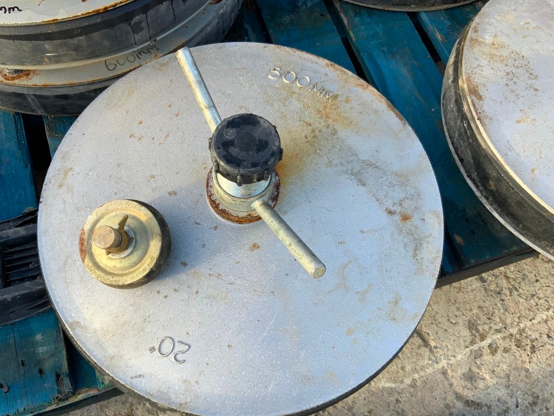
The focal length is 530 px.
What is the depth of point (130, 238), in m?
0.527
